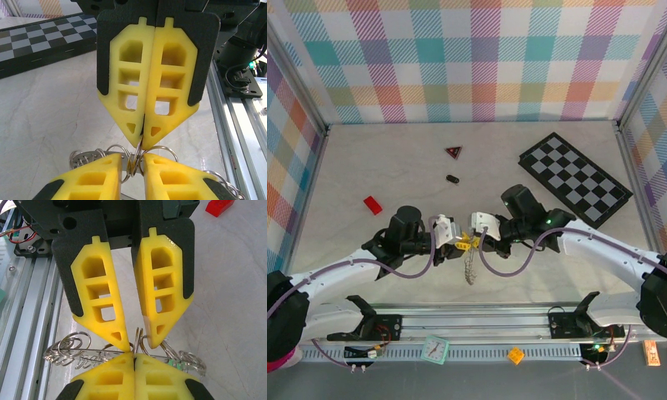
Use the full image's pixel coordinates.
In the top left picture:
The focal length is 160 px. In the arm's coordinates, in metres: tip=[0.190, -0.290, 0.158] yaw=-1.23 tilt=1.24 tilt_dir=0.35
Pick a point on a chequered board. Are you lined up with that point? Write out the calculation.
Chequered board: pixel (41, 37)
Spot straight below the gripper: (132, 162)
Error right in the image ≈ -0.233 m
Error up in the image ≈ 0.372 m
Image right, in the arm's axes = (cos(yaw), sin(yaw)) = (cos(-1.23), sin(-1.23)) = (0.334, -0.942)
Image up, in the arm's axes = (-sin(yaw), cos(yaw)) = (0.942, 0.334)
Move = error right × image right + error up × image up = -0.233 × (0.334, -0.942) + 0.372 × (0.942, 0.334) = (0.273, 0.344) m
New position = tip + move = (0.190, -0.290) + (0.273, 0.344) = (0.463, 0.054) m
Distance to move = √(0.273² + 0.344²) = 0.439 m
Lined up (within 0.02 m)? 0.439 ≥ 0.02, so no
